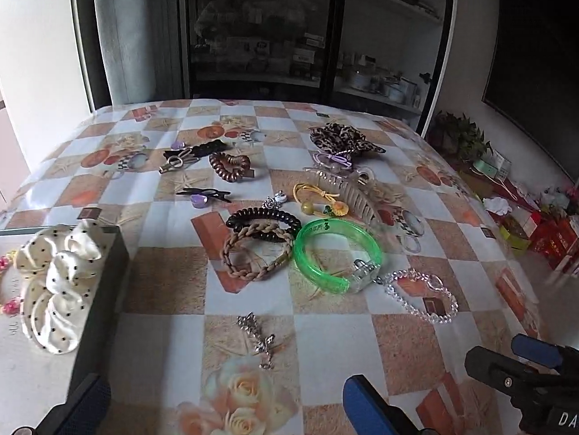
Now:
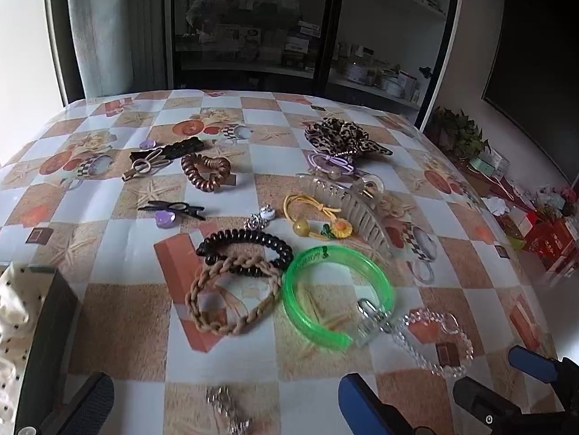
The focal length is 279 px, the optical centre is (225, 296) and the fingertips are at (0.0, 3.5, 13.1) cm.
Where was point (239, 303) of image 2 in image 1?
[260, 259]
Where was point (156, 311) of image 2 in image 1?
[195, 265]
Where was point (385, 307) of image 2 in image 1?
[374, 261]
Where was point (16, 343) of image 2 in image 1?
[83, 281]
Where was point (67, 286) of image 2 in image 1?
[124, 245]
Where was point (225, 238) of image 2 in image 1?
[248, 214]
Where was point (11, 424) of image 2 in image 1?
[68, 354]
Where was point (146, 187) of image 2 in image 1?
[180, 178]
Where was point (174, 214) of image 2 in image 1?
[206, 197]
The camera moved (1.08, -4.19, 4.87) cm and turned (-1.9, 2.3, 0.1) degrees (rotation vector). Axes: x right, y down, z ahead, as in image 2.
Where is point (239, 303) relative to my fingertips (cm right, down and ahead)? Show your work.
Same point in image 1: (260, 259)
Lens distortion: small
With the camera's turn undone = (260, 259) rotated by (1.9, -2.3, -0.1) degrees = (249, 250)
Parallax in y = 250 - 303 = -53 px
Pixels from centre = 250 - 296 = -46 px
Depth = (focal length * move down - pixels from centre * move ahead) / parallax = (279 * (-4.19) - (-46) * 4.87) / (-53) = (-1169.01 - (-224.02)) / (-53) = -944.99 / (-53) = 17.8 cm
Right of the camera = (x - centre x) * depth / focal length = (239 - 225) * 17.8 / 279 = 0.9 cm
Down from the camera = (y - centre y) * depth / focal length = (303 - 296) * 17.8 / 279 = 0.4 cm
From the fingertips = (right, down, depth) - fingertips = (0.9, 0.4, 17.8) - (0.0, 3.5, 13.1) = (0.9, -3.1, 4.7) cm
Would the fingertips close on that exact spot? no
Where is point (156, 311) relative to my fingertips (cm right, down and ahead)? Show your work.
Same point in image 1: (195, 265)
Lens distortion: small
With the camera's turn undone = (195, 265) rotated by (1.9, -2.3, -0.1) degrees = (183, 255)
Parallax in y = 255 - 311 = -56 px
Pixels from centre = 255 - 296 = -41 px
Depth = (focal length * move down - pixels from centre * move ahead) / parallax = (279 * (-4.19) - (-41) * 4.87) / (-56) = (-1169.01 - (-199.67)) / (-56) = -969.34 / (-56) = 17.3 cm
Right of the camera = (x - centre x) * depth / focal length = (156 - 225) * 17.3 / 279 = -4.3 cm
Down from the camera = (y - centre y) * depth / focal length = (311 - 296) * 17.3 / 279 = 0.9 cm
From the fingertips = (right, down, depth) - fingertips = (-4.3, 0.9, 17.3) - (0.0, 3.5, 13.1) = (-4.3, -2.6, 4.2) cm
Would the fingertips close on that exact spot? no
